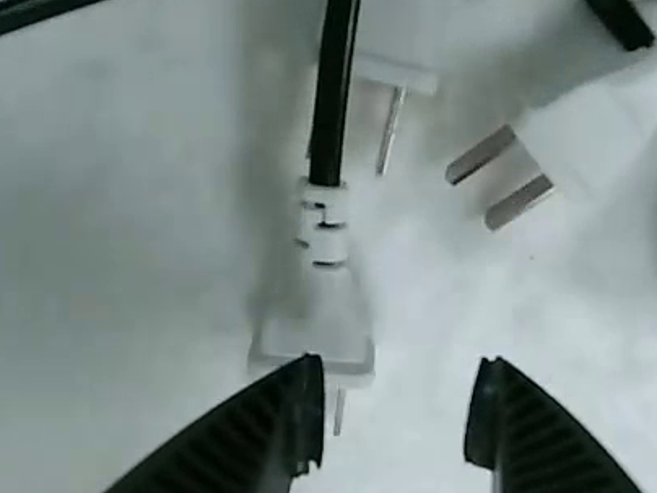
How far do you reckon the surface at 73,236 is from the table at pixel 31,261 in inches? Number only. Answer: 0.4
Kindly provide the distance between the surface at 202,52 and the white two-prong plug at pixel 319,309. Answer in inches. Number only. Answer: 2.0
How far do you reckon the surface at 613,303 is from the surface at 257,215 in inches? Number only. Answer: 2.8
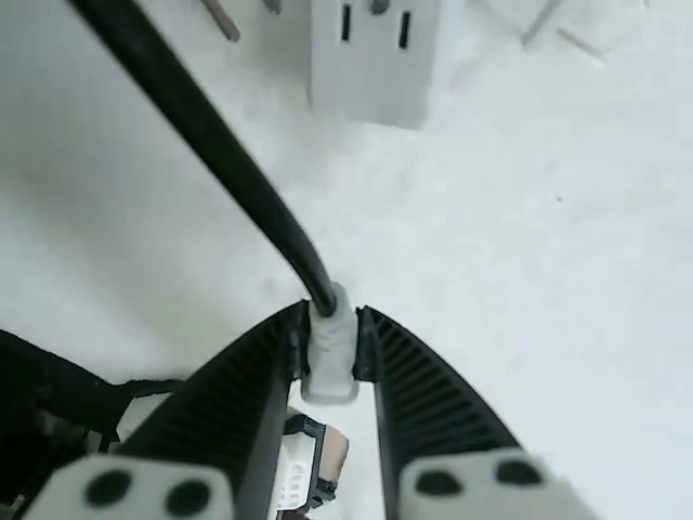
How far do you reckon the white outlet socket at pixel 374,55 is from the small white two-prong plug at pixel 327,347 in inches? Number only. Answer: 2.7
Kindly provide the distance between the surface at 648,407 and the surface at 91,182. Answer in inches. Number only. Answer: 8.9
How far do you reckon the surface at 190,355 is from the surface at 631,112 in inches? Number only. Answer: 7.4
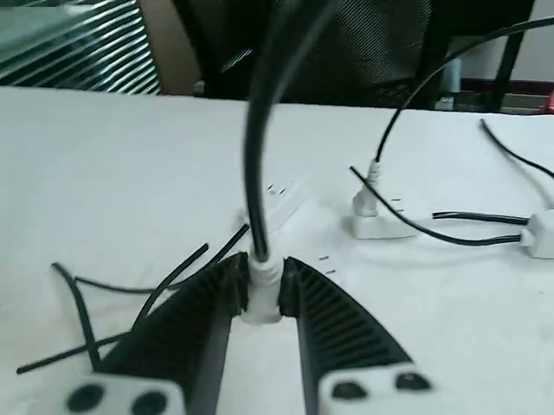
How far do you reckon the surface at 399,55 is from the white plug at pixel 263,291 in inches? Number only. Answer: 24.8
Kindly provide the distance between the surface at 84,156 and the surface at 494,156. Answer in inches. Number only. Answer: 15.5
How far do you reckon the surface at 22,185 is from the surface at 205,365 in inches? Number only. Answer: 14.1
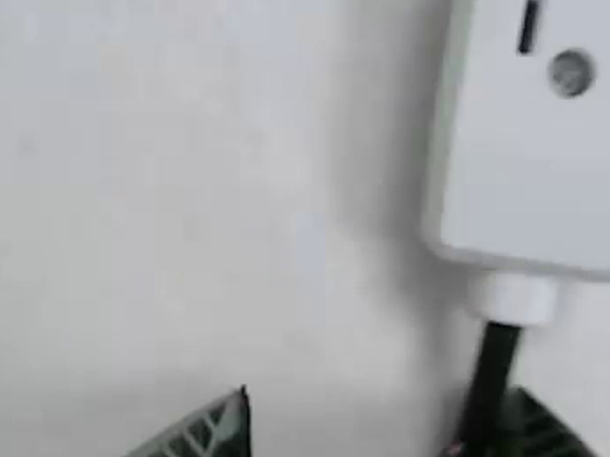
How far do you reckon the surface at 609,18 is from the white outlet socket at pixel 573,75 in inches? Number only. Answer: 0.3
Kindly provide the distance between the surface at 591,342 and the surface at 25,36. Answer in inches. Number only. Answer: 4.3
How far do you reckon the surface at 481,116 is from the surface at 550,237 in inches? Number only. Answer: 0.8
